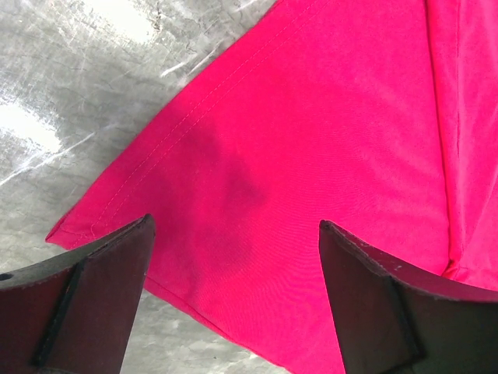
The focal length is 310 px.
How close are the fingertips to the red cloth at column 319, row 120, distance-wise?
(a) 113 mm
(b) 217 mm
(a) 113 mm
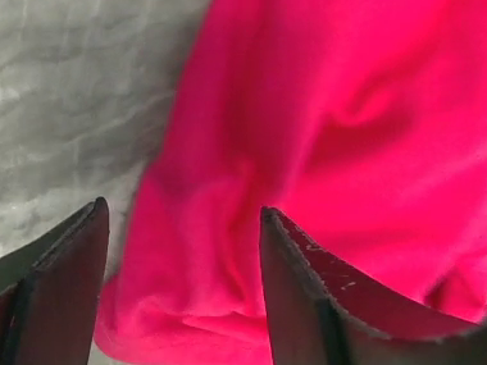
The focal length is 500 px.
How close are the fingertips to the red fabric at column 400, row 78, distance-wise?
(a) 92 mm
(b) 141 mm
(a) 92 mm
